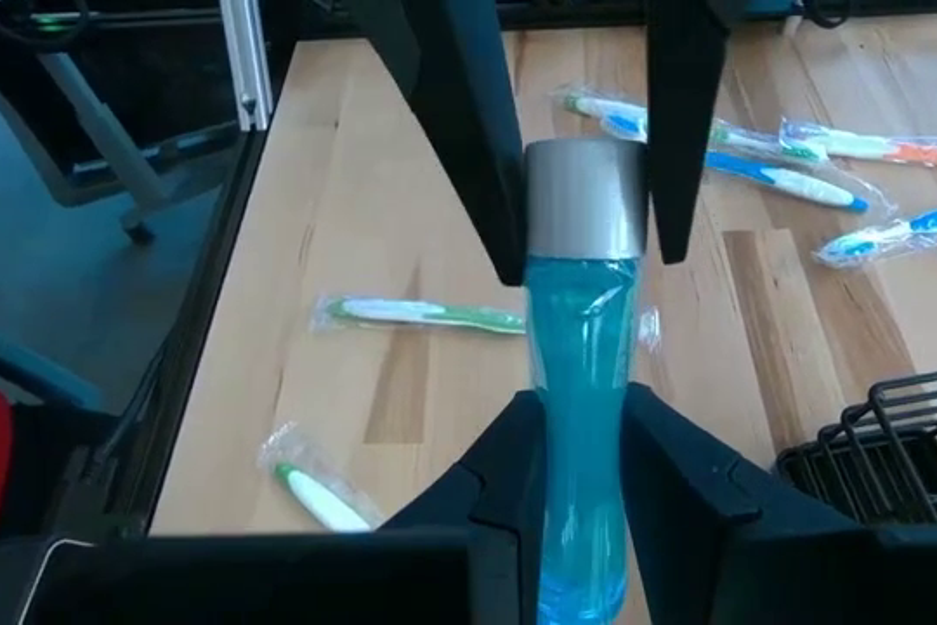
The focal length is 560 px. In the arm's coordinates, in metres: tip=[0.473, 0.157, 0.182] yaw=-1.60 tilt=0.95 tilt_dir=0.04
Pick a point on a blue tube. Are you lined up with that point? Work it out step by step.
Blue tube: pixel (582, 289)
Spot straight below the gripper: (588, 407)
Error right in the image: about 0.001 m
Error up in the image: about 0.010 m
Image right, in the arm's axes = (cos(yaw), sin(yaw)) = (cos(-1.60), sin(-1.60)) = (-0.029, -1.000)
Image up, in the arm's axes = (-sin(yaw), cos(yaw)) = (1.000, -0.029)
Move = error right * image right + error up * image up = 0.001 * (-0.029, -1.000) + 0.010 * (1.000, -0.029) = (0.010, -0.001) m
New position = tip + move = (0.473, 0.157) + (0.010, -0.001) = (0.483, 0.156) m
Distance to move = sqrt(0.010^2 + (-0.001)^2) = 0.010 m
Lined up (within 0.02 m)? 0.010 < 0.02, so yes
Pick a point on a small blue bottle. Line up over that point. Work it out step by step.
Small blue bottle: pixel (585, 190)
Spot straight below the gripper: (588, 407)
Error right in the image: about 0.001 m
Error up in the image: about 0.022 m
Image right, in the arm's axes = (cos(yaw), sin(yaw)) = (cos(-1.60), sin(-1.60)) = (-0.029, -1.000)
Image up, in the arm's axes = (-sin(yaw), cos(yaw)) = (1.000, -0.029)
Move = error right * image right + error up * image up = 0.001 * (-0.029, -1.000) + 0.022 * (1.000, -0.029) = (0.022, -0.002) m
New position = tip + move = (0.473, 0.157) + (0.022, -0.002) = (0.495, 0.155) m
Distance to move = sqrt(0.022^2 + (-0.002)^2) = 0.022 m
Lined up already (within 0.02 m)? 0.022 >= 0.02, so no
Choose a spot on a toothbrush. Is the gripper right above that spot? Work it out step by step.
Toothbrush: pixel (863, 243)
Spot straight below the gripper: (588, 407)
Error right in the image: about 0.169 m
Error up in the image: about 0.173 m
Image right, in the arm's axes = (cos(yaw), sin(yaw)) = (cos(-1.60), sin(-1.60)) = (-0.029, -1.000)
Image up, in the arm's axes = (-sin(yaw), cos(yaw)) = (1.000, -0.029)
Move = error right * image right + error up * image up = 0.169 * (-0.029, -1.000) + 0.173 * (1.000, -0.029) = (0.168, -0.174) m
New position = tip + move = (0.473, 0.157) + (0.168, -0.174) = (0.641, -0.017) m
Distance to move = sqrt(0.168^2 + (-0.174)^2) = 0.242 m
Lined up (within 0.02 m)? 0.242 >= 0.02, so no
